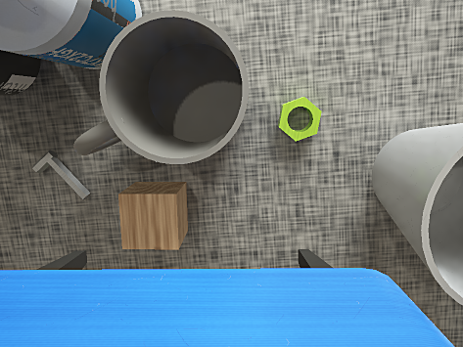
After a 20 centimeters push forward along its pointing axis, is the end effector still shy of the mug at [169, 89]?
no

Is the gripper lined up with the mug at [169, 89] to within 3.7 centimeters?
no

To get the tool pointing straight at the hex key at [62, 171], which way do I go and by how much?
left: 10.4 centimeters and up: 2.1 centimeters

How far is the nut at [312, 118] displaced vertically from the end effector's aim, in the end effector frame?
up: 5.9 centimeters

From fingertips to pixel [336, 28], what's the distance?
~17.8 centimeters

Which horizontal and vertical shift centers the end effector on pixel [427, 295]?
right: 16.6 centimeters and down: 7.4 centimeters

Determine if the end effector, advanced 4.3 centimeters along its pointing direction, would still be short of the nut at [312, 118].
yes

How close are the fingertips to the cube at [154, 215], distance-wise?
~7.7 centimeters

